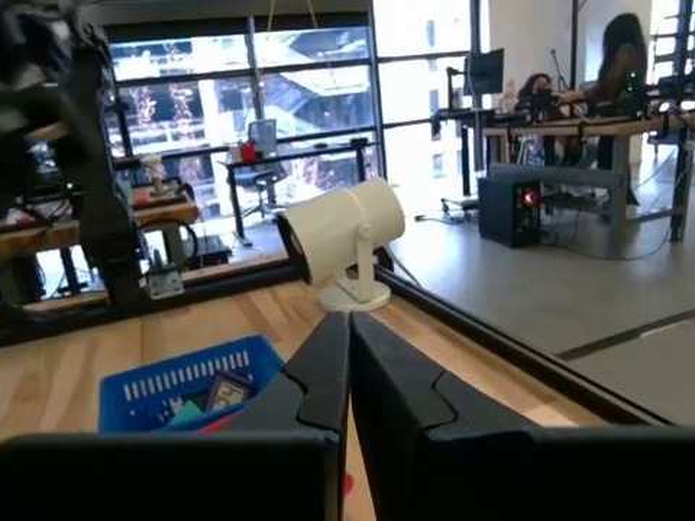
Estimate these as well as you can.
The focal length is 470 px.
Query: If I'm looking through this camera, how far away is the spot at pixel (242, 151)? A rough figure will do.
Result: roughly 412 centimetres
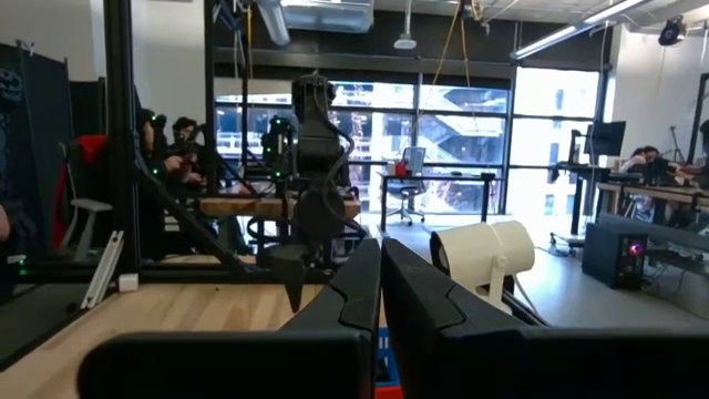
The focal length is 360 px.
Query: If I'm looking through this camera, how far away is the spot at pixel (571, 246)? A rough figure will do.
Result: roughly 349 centimetres
